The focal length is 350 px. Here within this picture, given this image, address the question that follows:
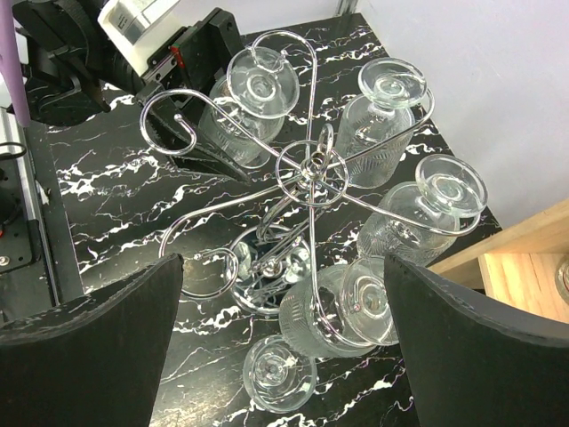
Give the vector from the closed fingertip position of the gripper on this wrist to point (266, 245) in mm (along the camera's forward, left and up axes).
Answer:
(406, 33, -26)

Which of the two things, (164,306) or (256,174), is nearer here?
(164,306)

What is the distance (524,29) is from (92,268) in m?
0.723

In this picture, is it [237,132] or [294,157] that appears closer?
[237,132]

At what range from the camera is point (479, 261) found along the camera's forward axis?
0.388 m

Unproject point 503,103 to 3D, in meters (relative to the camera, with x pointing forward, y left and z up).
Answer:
(0.559, -0.350, 0.184)

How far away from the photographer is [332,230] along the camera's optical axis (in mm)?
600

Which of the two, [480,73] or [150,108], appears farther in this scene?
[480,73]

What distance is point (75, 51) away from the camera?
0.998ft

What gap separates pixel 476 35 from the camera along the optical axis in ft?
1.849

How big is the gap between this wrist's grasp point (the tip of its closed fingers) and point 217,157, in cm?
19.0

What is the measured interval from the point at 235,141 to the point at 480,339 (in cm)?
26.0

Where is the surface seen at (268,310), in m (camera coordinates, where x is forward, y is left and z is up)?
(0.527, 0.029, -0.140)

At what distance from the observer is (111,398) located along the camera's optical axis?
8.8cm

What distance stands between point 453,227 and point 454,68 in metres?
0.496

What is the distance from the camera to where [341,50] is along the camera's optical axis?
76.6 centimetres

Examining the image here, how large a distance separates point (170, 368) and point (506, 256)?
453mm

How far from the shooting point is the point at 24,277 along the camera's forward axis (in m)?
0.503

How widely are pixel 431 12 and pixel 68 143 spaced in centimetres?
68.9

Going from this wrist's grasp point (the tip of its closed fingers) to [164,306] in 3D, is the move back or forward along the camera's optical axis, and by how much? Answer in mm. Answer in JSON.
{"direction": "back", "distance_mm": 24}

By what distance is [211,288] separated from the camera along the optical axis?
53.6 centimetres

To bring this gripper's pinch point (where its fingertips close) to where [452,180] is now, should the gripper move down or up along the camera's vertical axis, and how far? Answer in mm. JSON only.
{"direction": "up", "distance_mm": 47}

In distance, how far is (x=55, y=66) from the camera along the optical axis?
1.040ft

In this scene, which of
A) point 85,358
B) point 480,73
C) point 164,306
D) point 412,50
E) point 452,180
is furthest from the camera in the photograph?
point 412,50

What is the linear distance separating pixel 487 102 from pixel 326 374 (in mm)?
516

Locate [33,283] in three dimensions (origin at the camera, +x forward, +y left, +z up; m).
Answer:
(0.502, 0.371, -0.096)

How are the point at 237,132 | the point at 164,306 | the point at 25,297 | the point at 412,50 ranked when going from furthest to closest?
the point at 412,50, the point at 25,297, the point at 237,132, the point at 164,306
